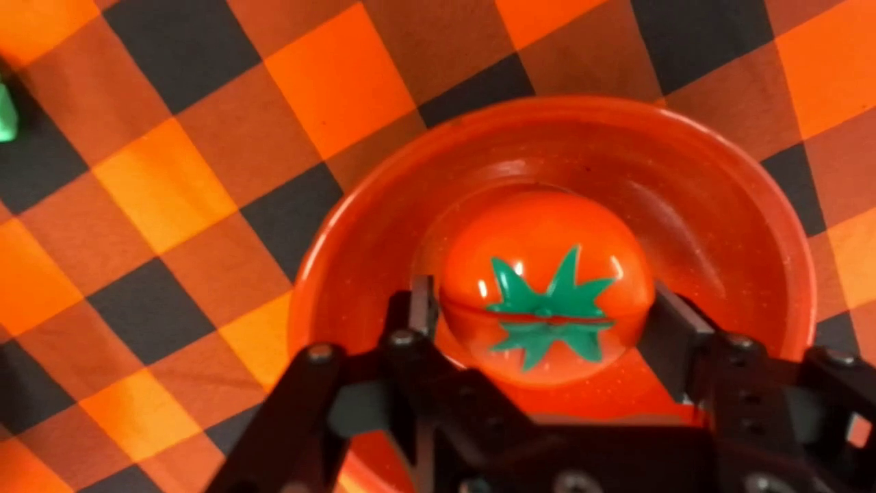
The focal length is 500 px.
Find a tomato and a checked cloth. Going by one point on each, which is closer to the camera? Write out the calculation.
Tomato: pixel (547, 223), depth ≈ 14.1 cm
Checked cloth: pixel (161, 192), depth ≈ 19.5 cm
Comparison: 14.1 < 19.5
Closer: tomato
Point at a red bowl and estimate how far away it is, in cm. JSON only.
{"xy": [581, 134], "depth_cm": 14.2}
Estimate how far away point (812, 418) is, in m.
0.12
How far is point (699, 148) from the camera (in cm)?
13.1
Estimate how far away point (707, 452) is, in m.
0.09
